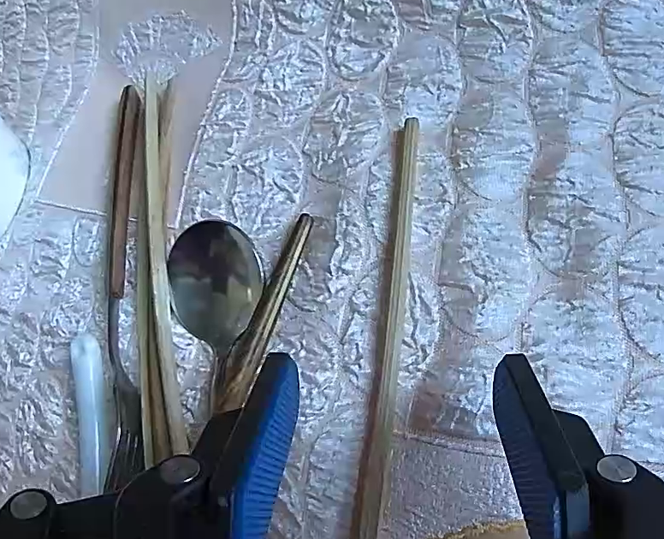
> For the log: distance between the single chopstick at (388, 356) and pixel (86, 4)?
~0.259 m
> I'm wondering how far the tablecloth at (640, 56) is from the spoon at (214, 279).
~0.169 m
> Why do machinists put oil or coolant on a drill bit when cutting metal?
It reduces friction and heat, so the bit cuts better and lasts longer.
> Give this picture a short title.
Utensils on a Shiny Quilted Cloth
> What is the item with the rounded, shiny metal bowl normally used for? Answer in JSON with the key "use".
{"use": "scooping up and eating food"}
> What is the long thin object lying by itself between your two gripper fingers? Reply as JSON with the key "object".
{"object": "wooden chopstick"}
